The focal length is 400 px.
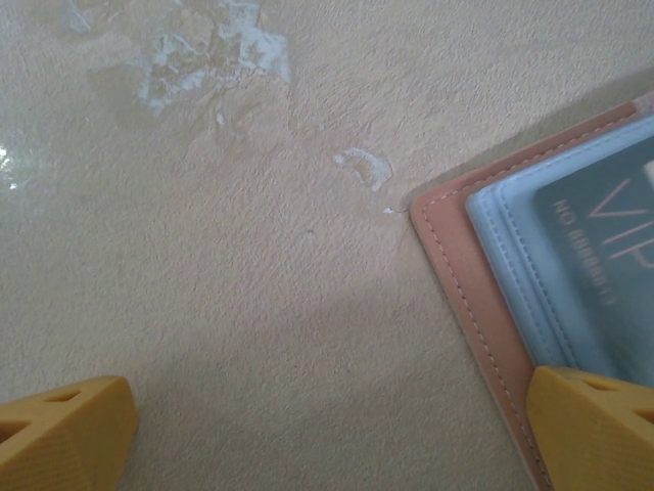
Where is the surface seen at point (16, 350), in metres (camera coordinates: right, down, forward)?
(-0.078, 0.027, 0.100)

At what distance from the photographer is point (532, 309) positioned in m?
0.089

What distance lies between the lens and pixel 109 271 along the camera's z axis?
10.2cm

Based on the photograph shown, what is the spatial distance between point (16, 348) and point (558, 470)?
0.130 metres

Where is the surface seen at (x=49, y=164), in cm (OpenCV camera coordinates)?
(-7.3, -2.1, 10.5)

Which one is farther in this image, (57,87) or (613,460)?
(57,87)

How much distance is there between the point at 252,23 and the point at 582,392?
0.118 meters

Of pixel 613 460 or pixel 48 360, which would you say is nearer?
pixel 613 460

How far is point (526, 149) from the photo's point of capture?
104 mm

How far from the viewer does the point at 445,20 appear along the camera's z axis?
10.8 centimetres

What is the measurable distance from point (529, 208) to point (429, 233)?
0.024 meters

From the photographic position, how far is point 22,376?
0.099 meters

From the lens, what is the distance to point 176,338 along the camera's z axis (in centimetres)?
10.0

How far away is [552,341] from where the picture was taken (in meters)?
0.088

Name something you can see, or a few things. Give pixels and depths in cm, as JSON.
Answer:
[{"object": "VIP card", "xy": [603, 256], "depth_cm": 8.9}]

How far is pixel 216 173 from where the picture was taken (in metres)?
0.104

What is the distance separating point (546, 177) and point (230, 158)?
7.8 centimetres
